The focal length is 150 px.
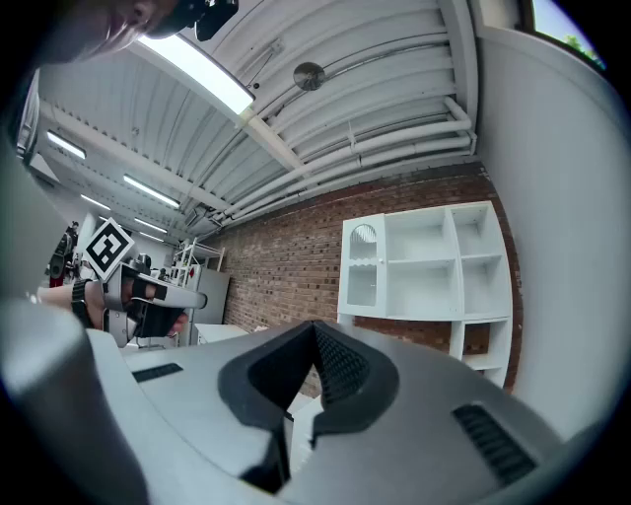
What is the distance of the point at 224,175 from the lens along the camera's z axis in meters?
2.00

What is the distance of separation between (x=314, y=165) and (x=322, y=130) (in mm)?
423

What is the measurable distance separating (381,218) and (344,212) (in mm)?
614

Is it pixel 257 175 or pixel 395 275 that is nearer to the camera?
pixel 395 275

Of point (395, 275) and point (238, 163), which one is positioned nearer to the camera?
point (395, 275)

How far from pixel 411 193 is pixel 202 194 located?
327.7cm

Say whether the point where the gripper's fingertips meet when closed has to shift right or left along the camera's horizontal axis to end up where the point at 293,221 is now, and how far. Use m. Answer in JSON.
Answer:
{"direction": "left", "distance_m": 0.288}

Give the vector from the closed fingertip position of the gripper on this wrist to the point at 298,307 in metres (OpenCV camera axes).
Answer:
(-0.174, 0.534, 1.322)

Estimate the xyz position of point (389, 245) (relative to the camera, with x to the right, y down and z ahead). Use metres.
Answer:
(0.516, -0.025, 0.980)

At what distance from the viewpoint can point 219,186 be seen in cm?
229.8

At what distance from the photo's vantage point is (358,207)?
1.40 m

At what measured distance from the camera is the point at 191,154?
1.55m

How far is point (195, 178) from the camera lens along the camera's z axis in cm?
202.8

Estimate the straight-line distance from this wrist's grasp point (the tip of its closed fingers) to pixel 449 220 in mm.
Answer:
989

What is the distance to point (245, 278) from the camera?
2097 mm

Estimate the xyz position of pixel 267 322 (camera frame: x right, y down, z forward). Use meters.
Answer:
(-0.565, 0.855, 1.587)

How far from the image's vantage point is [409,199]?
44.61 inches

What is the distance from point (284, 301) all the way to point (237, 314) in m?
1.00

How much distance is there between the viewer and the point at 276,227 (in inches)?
80.66

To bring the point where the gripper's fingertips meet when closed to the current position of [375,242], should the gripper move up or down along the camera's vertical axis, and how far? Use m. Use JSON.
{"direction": "up", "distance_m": 0.094}

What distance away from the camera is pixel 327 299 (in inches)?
50.61

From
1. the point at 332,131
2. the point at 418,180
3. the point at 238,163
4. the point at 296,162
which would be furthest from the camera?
the point at 238,163

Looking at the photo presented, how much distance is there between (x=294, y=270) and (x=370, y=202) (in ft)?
3.45

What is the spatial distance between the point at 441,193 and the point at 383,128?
831mm

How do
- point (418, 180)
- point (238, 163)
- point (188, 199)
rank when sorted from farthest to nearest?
1. point (188, 199)
2. point (238, 163)
3. point (418, 180)

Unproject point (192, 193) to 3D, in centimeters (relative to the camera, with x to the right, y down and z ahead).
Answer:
(-227.8, -101.3, 219.2)

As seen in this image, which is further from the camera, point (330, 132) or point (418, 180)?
point (330, 132)
